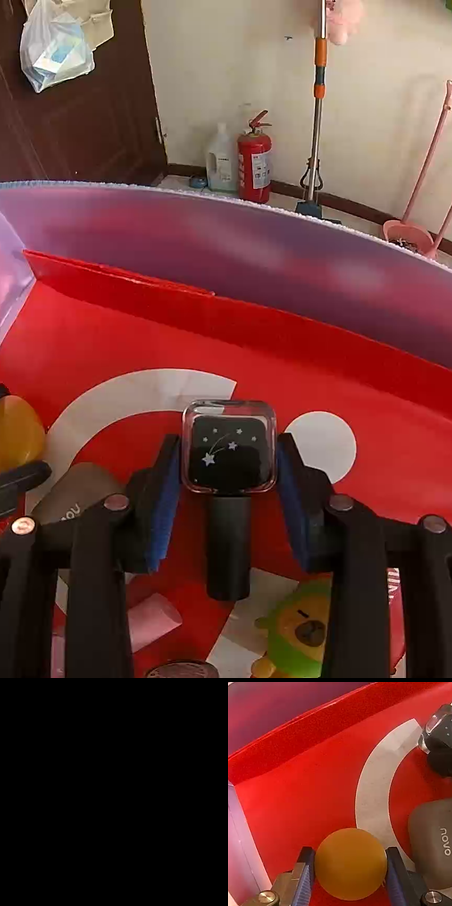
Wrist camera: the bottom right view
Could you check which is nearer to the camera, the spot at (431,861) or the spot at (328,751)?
Going with the spot at (431,861).
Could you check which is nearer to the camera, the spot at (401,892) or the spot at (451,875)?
Going with the spot at (401,892).
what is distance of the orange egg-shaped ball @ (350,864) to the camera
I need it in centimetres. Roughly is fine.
The camera is 10 cm from the orange egg-shaped ball @ (350,864).
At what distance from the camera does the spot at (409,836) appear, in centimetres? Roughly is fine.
Around 12 cm.
